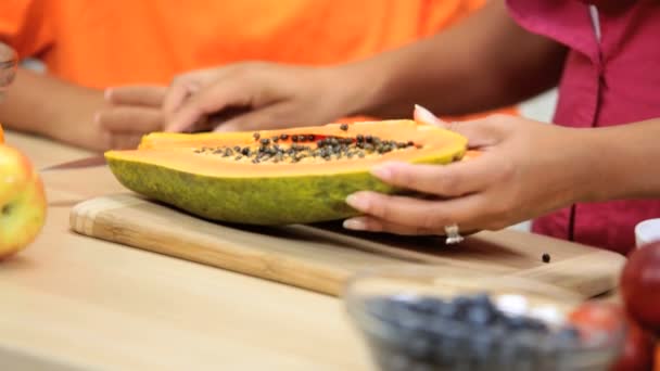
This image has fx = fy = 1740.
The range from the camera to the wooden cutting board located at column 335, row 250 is 1.26 m.
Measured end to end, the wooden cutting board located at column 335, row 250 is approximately 0.40 m.
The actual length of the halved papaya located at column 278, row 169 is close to 0.25 m.
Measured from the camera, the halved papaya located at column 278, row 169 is 1.24 m away.
